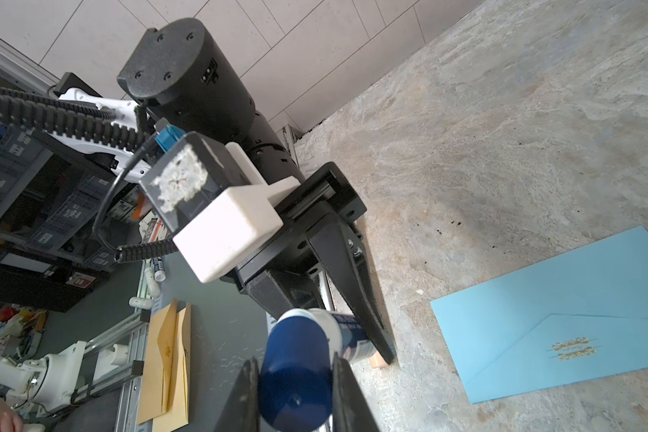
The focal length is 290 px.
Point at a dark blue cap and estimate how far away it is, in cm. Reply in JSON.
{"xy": [296, 372], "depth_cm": 8.3}
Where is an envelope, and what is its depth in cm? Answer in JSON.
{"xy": [601, 311], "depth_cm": 28.7}
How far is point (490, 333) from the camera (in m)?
0.33
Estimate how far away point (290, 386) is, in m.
0.08
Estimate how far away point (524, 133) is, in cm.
40.0
